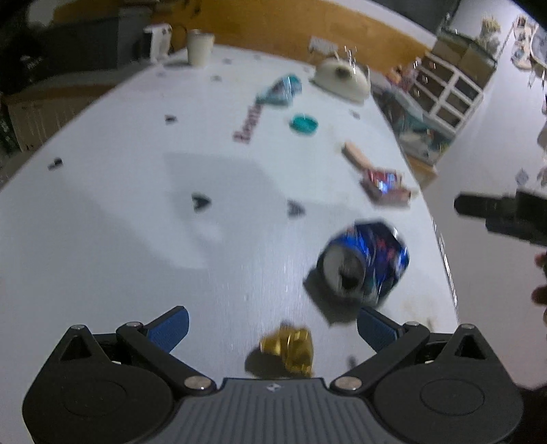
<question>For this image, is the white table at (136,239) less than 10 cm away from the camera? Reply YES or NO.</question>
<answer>NO</answer>
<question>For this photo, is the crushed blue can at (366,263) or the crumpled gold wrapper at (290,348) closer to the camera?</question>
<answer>the crumpled gold wrapper</answer>
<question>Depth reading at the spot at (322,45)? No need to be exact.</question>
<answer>113 cm</answer>
